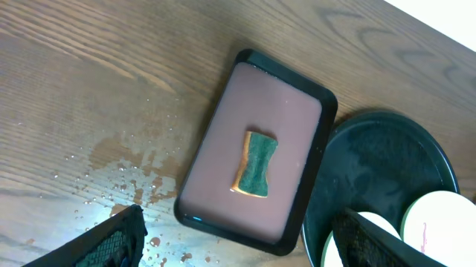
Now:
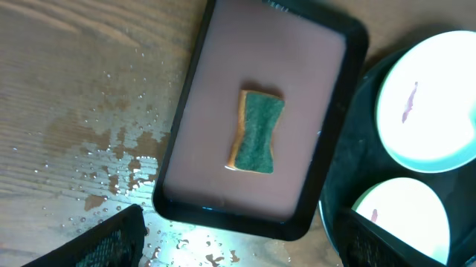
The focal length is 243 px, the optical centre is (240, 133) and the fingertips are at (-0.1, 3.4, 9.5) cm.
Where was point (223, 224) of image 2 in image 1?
[227, 235]
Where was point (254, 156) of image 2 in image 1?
[253, 181]
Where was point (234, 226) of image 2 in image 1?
[234, 240]
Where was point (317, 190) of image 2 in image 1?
[301, 214]
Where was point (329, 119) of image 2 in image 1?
[311, 158]
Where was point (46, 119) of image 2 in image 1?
[97, 137]
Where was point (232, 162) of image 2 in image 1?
[236, 184]
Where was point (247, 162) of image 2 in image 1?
[248, 185]
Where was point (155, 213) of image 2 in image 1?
[168, 226]
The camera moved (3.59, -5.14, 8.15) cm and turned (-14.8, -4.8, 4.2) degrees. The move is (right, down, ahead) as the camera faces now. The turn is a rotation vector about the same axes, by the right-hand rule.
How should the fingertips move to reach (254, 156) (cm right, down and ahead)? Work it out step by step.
Same point in image 1: (253, 181)
Lens distortion: small
Corrected for the turn = (253, 181) rotated by (14.8, 4.8, -4.2) degrees = (274, 116)
Parallax in y = 116 − 156 = -40 px
Pixels from centre = 116 − 133 = -17 px
Depth = (focal length × move down − pixels from centre × move ahead) / parallax = (243 × (-5.14) − (-17) × 8.15) / (-40) = (-1249.02 − (-138.55)) / (-40) = -1110.47 / (-40) = 27.8 cm
Right of the camera = (x − centre x) × depth / focal length = (254 − 240) × 27.8 / 243 = 1.6 cm
Down from the camera = (y − centre y) × depth / focal length = (156 − 133) × 27.8 / 243 = 2.6 cm
From the fingertips = (right, down, depth) − fingertips = (1.6, 2.6, 27.8) − (-0.1, 3.4, 9.5) = (1.7, -0.8, 18.3) cm
Between the fingers? no
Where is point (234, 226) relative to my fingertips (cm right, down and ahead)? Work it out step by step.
Same point in image 1: (234, 240)
Lens distortion: small
Corrected for the turn = (234, 240) rotated by (14.8, 4.8, -4.2) degrees = (259, 171)
Parallax in y = 171 − 226 = -55 px
Pixels from centre = 171 − 133 = 38 px
Depth = (focal length × move down − pixels from centre × move ahead) / parallax = (243 × (-5.14) − 38 × 8.15) / (-55) = (-1249.02 − 309.7) / (-55) = -1558.72 / (-55) = 28.3 cm
Right of the camera ≈ -0.6 cm
Down from the camera ≈ 11.0 cm
From the fingertips = (right, down, depth) − fingertips = (-0.6, 11.0, 28.3) − (-0.1, 3.4, 9.5) = (-0.5, 7.6, 18.8) cm
Between the fingers? no
